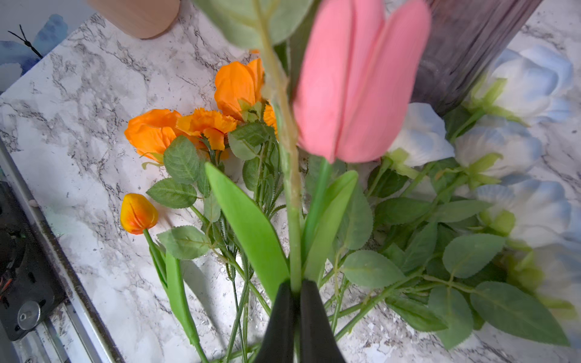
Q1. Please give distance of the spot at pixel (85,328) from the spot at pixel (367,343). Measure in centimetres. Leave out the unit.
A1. 33.2

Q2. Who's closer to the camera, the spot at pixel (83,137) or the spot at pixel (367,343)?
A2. spot at pixel (367,343)

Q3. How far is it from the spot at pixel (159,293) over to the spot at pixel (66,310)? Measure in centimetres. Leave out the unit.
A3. 12.0

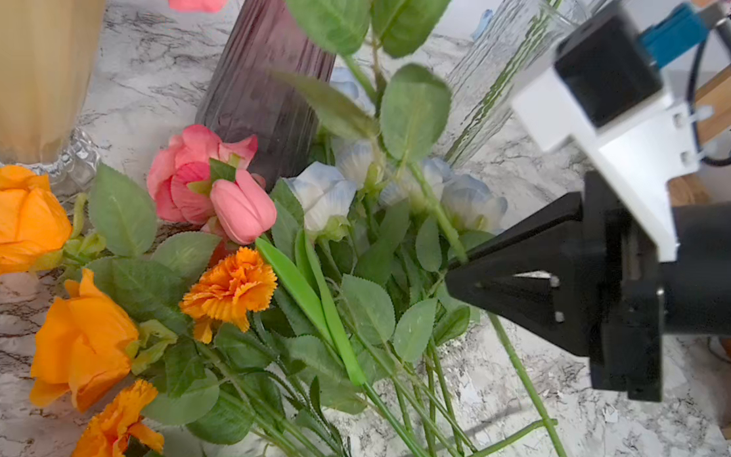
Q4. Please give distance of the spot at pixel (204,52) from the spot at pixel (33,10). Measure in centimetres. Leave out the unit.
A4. 28.5

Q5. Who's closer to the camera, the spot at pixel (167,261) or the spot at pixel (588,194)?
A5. spot at pixel (588,194)

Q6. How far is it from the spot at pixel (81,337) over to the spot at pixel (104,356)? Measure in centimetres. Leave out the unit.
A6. 1.6

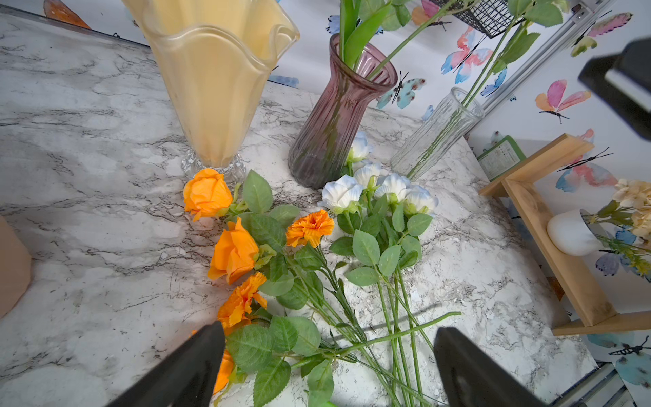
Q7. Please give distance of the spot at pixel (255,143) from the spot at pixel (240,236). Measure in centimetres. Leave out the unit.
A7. 21.4

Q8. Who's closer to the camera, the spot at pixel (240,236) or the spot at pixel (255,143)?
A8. spot at pixel (240,236)

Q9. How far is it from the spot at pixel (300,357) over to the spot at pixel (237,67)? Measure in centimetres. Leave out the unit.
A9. 30.0

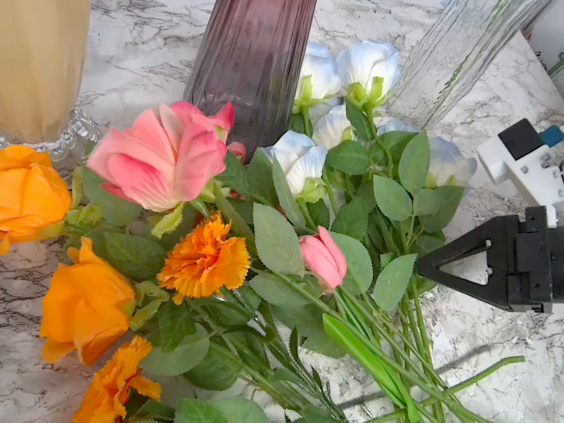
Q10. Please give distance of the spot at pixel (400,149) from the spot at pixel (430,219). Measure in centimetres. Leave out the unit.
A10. 7.2

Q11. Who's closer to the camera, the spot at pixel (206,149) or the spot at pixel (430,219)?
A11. spot at pixel (206,149)

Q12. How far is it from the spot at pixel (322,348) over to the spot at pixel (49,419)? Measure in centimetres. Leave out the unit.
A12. 19.2

